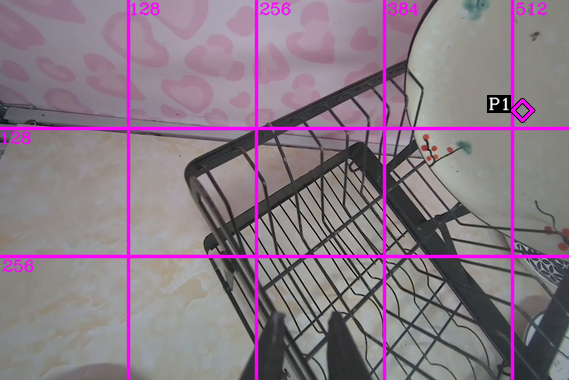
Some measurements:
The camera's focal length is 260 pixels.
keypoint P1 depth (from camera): 6.9 inches
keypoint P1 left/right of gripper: Right
